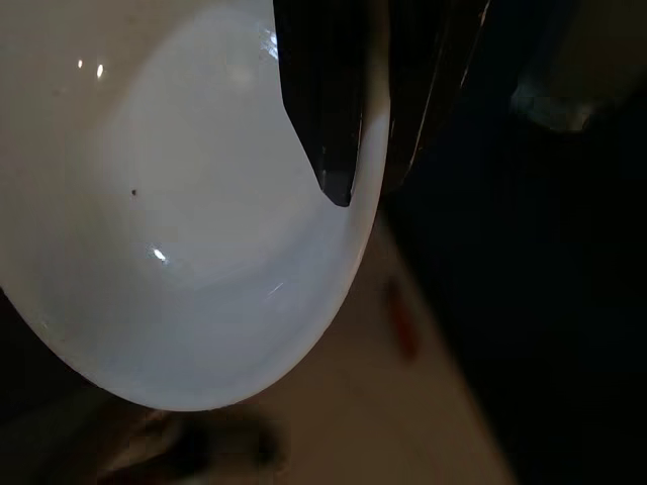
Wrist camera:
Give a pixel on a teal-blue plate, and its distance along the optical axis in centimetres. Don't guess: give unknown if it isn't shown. unknown
How far does the white bowl at pixel (182,232) lie from the point of view of this shot, in centimetres? Don't guess: give unknown if it isn't shown. Estimated at 14.4 centimeters.
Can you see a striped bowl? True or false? False
